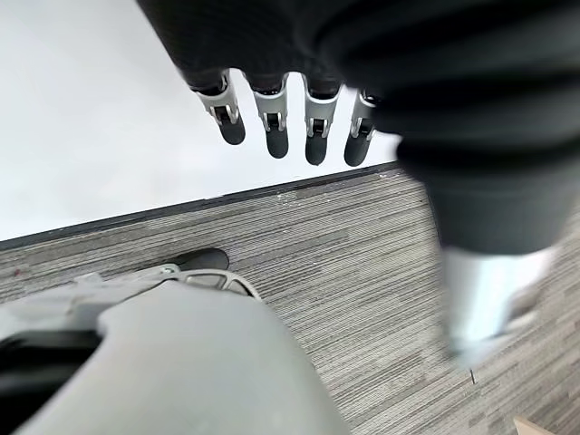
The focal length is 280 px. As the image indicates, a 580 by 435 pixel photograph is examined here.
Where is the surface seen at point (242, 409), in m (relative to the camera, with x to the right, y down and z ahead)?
(-0.018, 0.058, 0.094)

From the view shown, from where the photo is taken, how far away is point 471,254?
0.219 feet

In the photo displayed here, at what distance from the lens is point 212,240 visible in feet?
1.91

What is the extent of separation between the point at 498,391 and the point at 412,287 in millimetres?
439

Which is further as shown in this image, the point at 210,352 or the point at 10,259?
the point at 10,259

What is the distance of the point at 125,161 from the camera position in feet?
1.27

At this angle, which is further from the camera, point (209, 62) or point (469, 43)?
point (209, 62)

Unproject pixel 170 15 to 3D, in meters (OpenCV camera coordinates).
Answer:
(-0.024, -0.042, 0.055)

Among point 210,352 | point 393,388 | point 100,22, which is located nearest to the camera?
point 210,352

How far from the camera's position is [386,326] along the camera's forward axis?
719 millimetres

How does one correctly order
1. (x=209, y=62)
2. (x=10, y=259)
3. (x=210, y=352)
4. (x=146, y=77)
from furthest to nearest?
(x=10, y=259), (x=146, y=77), (x=210, y=352), (x=209, y=62)

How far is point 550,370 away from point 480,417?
0.33 meters

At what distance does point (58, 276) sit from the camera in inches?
19.59

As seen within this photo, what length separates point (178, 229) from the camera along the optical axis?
56.3cm

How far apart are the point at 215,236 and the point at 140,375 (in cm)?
50.1

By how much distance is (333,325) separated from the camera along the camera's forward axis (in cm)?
67.1

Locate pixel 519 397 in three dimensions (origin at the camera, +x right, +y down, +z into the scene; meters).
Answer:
(0.678, 0.498, 0.861)

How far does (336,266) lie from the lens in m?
0.68

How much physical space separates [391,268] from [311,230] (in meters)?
0.24

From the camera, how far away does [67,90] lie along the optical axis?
0.28 meters

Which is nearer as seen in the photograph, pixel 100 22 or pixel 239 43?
pixel 239 43

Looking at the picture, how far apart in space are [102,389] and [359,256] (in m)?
0.65

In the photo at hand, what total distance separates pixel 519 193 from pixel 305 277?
0.61 metres
